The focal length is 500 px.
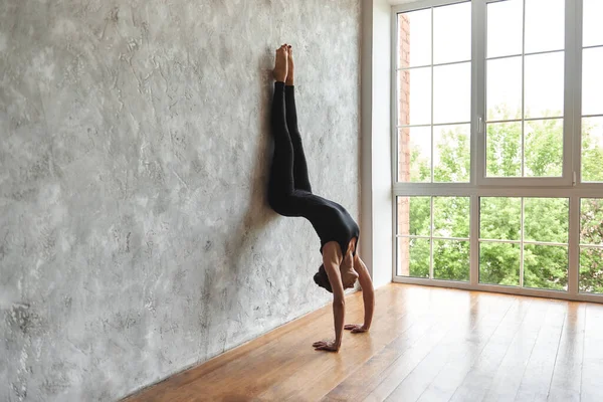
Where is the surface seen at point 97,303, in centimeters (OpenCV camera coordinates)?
(-88, 44, 219)

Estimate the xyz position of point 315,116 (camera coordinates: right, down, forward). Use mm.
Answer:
(102, -640, 3797)

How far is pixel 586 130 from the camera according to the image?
4094 mm

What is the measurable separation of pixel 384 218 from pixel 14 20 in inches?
140

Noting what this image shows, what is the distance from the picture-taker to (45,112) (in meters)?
1.95

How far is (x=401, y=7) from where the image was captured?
4824 millimetres

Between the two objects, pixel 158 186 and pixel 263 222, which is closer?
pixel 158 186

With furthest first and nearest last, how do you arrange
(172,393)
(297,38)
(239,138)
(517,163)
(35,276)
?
(517,163) → (297,38) → (239,138) → (172,393) → (35,276)

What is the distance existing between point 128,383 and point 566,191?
3602 mm

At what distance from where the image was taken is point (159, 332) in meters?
2.51

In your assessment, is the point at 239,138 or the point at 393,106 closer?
the point at 239,138

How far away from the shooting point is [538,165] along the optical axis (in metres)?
4.26

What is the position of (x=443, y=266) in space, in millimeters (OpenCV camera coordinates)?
(1329, 615, 4703)

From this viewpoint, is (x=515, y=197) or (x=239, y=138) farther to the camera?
(x=515, y=197)

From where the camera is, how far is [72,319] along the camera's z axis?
2.08 metres

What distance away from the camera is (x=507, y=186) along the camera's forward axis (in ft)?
14.3

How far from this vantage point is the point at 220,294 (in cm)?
289

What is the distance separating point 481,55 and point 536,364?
281cm

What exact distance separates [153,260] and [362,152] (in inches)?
100

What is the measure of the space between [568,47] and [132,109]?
3.58 meters

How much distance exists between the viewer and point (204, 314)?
2785 millimetres

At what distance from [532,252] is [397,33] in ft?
7.80

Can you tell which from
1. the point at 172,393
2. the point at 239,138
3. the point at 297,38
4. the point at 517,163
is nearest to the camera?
the point at 172,393
